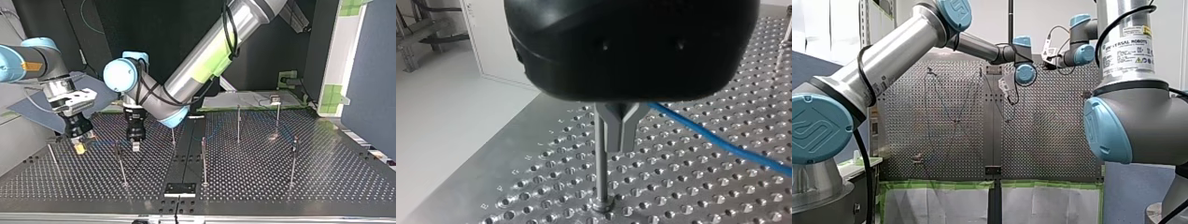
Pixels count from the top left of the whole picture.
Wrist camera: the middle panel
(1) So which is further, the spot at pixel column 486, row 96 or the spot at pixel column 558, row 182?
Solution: The spot at pixel column 486, row 96 is further away.
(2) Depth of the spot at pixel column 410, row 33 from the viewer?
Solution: Close to 181.1 centimeters.
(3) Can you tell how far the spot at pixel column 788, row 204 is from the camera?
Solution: I'd say 26.0 centimeters.
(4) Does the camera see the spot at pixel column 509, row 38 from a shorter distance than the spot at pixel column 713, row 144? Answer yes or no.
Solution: no
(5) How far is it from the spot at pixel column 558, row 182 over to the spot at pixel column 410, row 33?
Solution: They're about 184.5 centimeters apart.
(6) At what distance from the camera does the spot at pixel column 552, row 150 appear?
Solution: Maybe 31.8 centimeters.
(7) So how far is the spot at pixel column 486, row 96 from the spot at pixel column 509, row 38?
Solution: About 30.3 centimeters apart.
